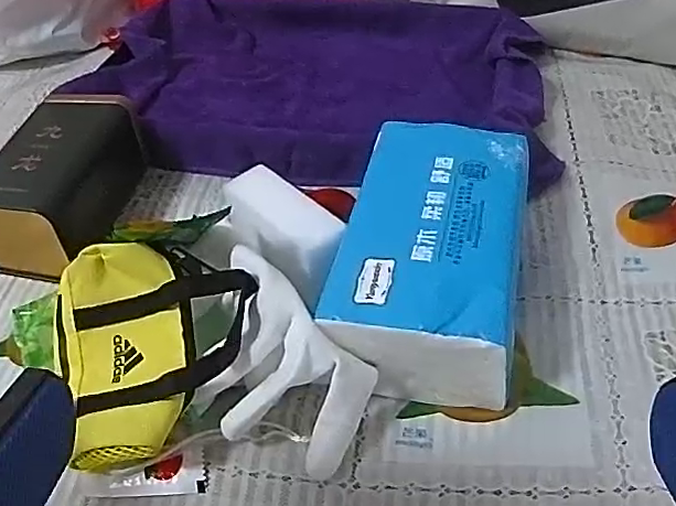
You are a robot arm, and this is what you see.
### Suppose the blue tissue pack is moved to where the white glove now sits. Which way does it go in the image, left or right?
left

### Tearing strips off a print of this image starting at its bottom, which of the blue tissue pack or the white glove is torn away first?
the white glove

### If the white glove were pushed straight toward the blue tissue pack, which way would it move from the camera's view, right or left?
right

